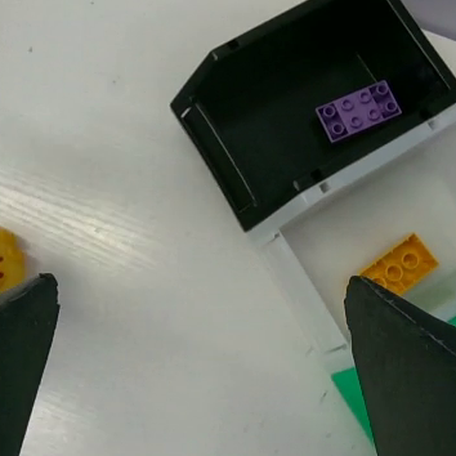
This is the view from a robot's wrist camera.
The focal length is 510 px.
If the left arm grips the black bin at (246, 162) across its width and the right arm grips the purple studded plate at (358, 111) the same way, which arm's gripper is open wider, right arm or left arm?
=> left arm
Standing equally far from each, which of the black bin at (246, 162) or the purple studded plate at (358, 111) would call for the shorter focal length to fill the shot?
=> the black bin
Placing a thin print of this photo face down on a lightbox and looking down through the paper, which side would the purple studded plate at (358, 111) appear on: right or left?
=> left
